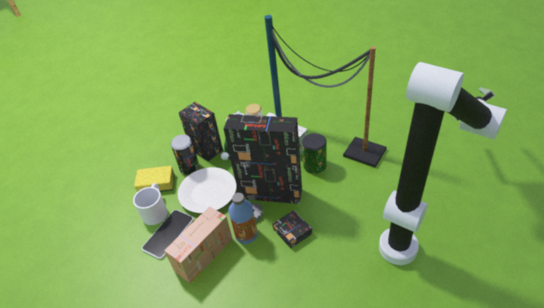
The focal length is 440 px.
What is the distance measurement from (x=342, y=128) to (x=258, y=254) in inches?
21.75

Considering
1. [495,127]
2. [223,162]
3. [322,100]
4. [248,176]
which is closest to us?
[495,127]

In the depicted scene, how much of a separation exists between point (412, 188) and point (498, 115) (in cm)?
26.1

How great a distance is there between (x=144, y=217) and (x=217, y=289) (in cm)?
31.4

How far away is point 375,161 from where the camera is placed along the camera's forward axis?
53.58 inches

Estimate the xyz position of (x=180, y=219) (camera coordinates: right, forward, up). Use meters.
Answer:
(-0.267, 1.282, -0.190)

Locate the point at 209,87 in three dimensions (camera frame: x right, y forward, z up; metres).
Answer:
(-0.245, 1.741, 0.263)

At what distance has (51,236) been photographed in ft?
4.238

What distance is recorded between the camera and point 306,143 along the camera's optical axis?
4.292 ft

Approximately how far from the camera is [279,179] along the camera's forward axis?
4.025ft

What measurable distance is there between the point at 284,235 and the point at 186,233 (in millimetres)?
258

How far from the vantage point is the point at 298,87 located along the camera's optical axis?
1687mm

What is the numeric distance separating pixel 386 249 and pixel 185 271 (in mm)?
509

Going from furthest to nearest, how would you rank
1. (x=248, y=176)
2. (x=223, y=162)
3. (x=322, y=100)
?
(x=322, y=100)
(x=223, y=162)
(x=248, y=176)

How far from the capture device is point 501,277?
1075 mm

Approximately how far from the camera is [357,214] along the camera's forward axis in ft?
4.086

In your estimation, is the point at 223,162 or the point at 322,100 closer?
the point at 223,162

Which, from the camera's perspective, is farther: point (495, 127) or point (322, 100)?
point (322, 100)

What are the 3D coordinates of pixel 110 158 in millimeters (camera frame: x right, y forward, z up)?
(-552, 1505, -15)

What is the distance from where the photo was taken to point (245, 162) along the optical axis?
1.201 m

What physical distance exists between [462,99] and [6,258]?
1.257 metres

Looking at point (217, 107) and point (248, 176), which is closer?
point (248, 176)

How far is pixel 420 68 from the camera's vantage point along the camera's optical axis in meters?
0.806
